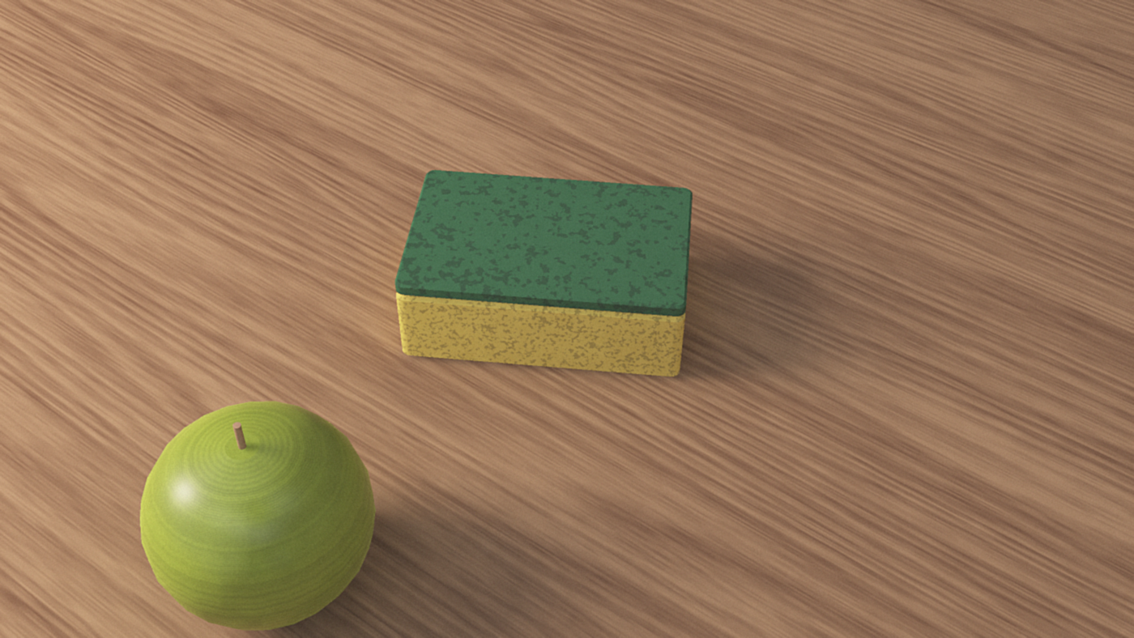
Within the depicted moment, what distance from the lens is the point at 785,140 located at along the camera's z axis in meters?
0.635

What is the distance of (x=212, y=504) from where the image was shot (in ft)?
1.298

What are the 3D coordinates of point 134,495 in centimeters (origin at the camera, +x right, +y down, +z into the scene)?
(-15.9, 6.5, 47.9)

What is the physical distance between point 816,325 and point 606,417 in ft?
0.336

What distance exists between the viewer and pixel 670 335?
504 mm

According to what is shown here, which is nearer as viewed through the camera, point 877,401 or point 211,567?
point 211,567

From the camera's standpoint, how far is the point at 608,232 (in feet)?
1.717

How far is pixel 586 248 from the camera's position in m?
0.516

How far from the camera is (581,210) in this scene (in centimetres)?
53.3

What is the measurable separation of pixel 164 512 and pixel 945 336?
31.8cm

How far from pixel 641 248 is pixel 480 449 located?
0.335 feet

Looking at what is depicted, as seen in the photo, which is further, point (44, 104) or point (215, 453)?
point (44, 104)

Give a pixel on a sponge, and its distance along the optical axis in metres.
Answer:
[547,273], 0.506 metres

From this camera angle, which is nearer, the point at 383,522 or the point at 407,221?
the point at 383,522

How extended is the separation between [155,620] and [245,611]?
0.055m

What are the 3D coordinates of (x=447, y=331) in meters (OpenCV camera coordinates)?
(-0.047, 0.005, 0.515)

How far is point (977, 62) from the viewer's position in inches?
26.96

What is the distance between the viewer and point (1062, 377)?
52.4cm
